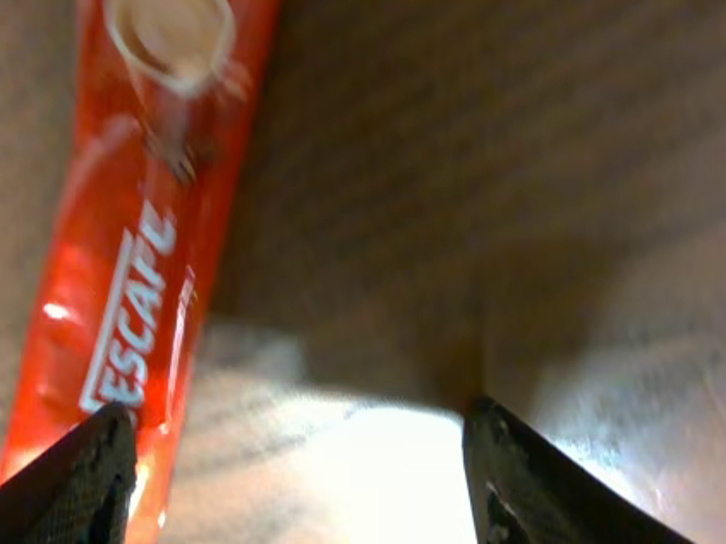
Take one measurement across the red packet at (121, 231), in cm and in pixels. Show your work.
Actual size ≈ 2.7 cm
Edge pixels: (56, 222), (221, 247)
Apparent size = √((221 − 56)² + (247 − 222)²) = 167 px
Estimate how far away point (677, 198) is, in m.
0.08
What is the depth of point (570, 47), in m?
0.08
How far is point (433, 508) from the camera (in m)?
0.10
